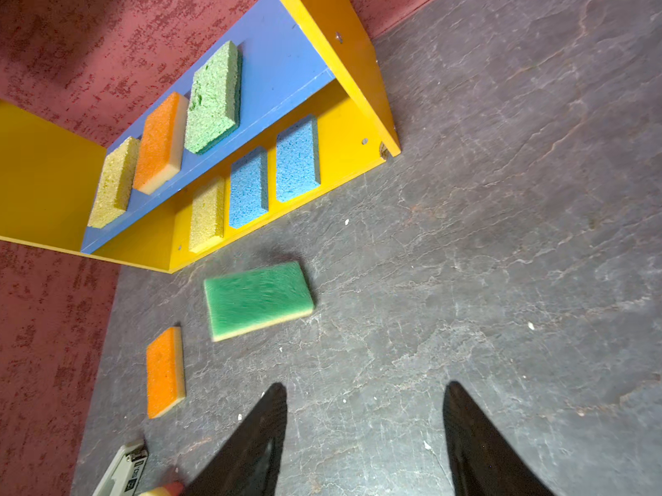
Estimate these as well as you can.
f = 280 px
**Question:** In this picture, the orange sponge at pixel (159, 149) is left of the gripper or right?
**Answer:** Left.

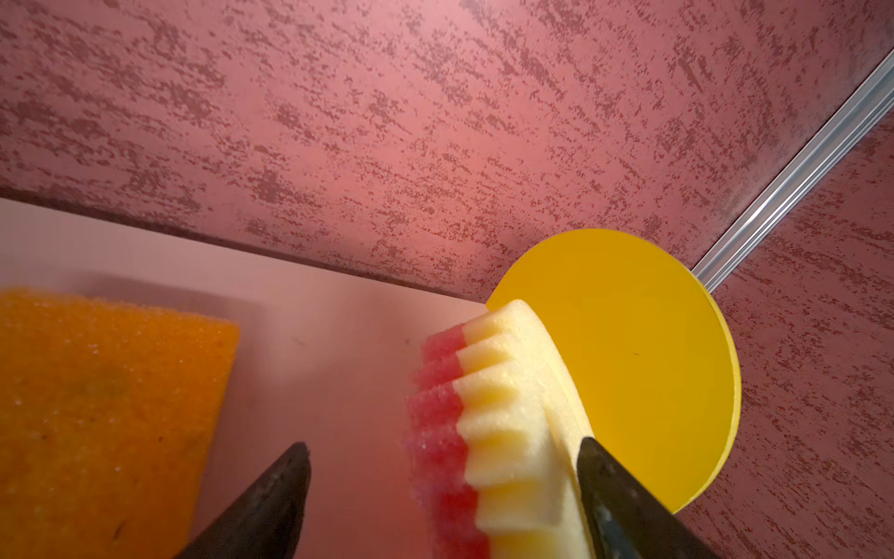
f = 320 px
**Question:** In this picture, the orange sponge is left of the gripper or right?
**Answer:** Left.

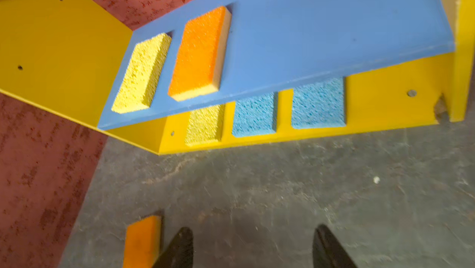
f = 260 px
**Question:** In this picture, the top orange sponge at pixel (201, 53) is left of the gripper or right?
**Answer:** Left.

